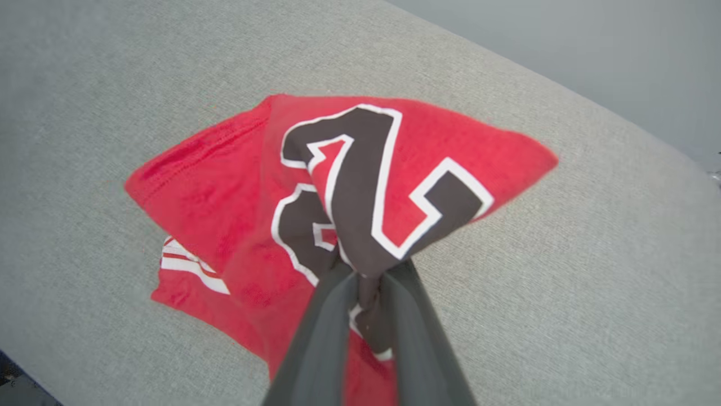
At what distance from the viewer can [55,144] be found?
0.775 feet

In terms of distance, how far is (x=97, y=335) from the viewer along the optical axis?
0.203m

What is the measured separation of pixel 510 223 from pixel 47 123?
1.405 ft

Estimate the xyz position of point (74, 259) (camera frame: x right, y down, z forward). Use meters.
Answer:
(-0.227, 0.047, 0.213)

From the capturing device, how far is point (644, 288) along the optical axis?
0.234 meters

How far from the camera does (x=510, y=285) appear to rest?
22.2cm

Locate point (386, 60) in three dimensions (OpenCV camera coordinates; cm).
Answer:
(3.0, -14.8, 29.0)

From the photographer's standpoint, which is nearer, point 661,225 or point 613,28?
point 661,225

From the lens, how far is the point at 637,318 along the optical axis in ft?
0.737

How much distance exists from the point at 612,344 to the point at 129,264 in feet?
1.291

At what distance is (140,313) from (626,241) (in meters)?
0.418

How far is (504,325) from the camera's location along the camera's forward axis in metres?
0.213

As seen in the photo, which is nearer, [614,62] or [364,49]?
[364,49]

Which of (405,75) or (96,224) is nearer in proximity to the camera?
(96,224)

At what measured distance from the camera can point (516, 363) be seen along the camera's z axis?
20.6 centimetres

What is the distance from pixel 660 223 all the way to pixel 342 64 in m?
0.355

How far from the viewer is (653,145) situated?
0.298 meters
